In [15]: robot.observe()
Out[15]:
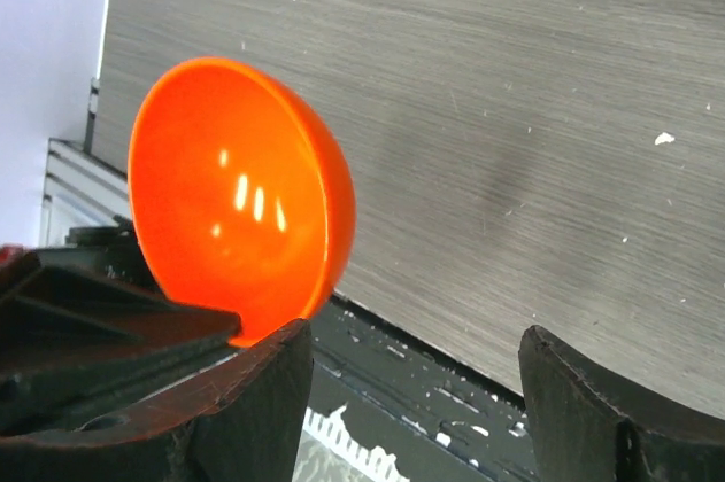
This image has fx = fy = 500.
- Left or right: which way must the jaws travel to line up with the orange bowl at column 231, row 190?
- left
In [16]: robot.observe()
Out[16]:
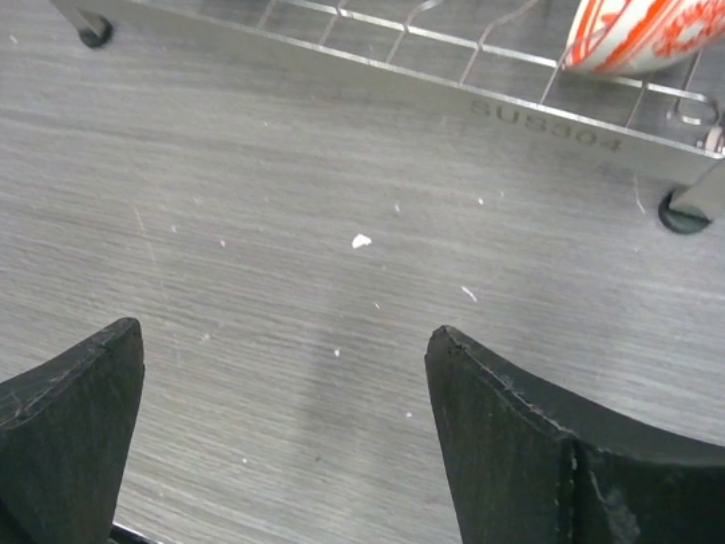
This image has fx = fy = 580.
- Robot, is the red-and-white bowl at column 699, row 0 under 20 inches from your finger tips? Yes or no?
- yes
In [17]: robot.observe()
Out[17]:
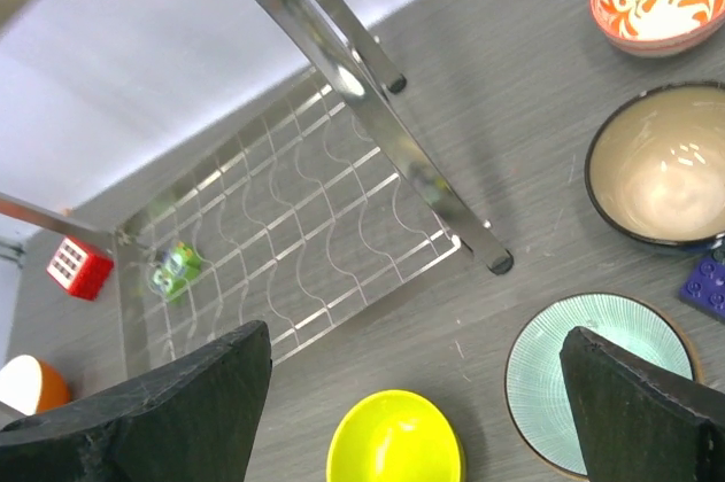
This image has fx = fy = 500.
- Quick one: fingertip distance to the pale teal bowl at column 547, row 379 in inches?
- 8.7 inches
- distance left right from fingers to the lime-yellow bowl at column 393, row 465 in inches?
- left by 0.9 inches
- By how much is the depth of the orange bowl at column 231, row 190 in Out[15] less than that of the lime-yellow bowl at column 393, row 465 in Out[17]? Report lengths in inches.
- 7.2 inches
